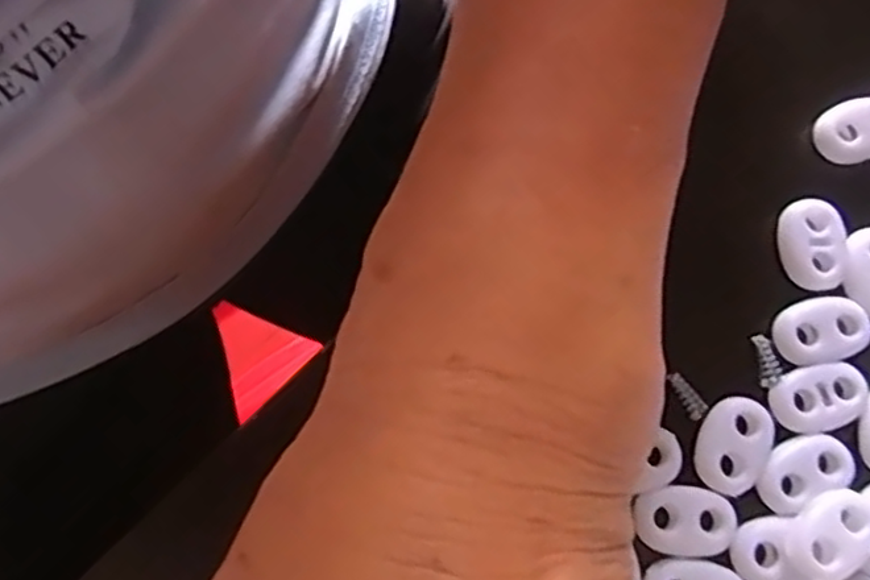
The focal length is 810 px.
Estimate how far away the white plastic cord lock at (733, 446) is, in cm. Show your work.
Endpoints: (733, 396), (733, 496)
Physical size ≈ 2.3 cm
Size in pixels = 496 - 396 = 100 px
Distance = focal length * physical size / size in pixels = 810 * 2.3 / 100 = 18.6 cm
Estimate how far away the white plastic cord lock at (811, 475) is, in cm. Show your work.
Endpoints: (758, 494), (848, 448)
Physical size ≈ 2.3 cm
Size in pixels = sqrt((848 - 758)^2 + (494 - 448)^2) = 101 px
Distance = focal length * physical size / size in pixels = 810 * 2.3 / 101 = 18.4 cm
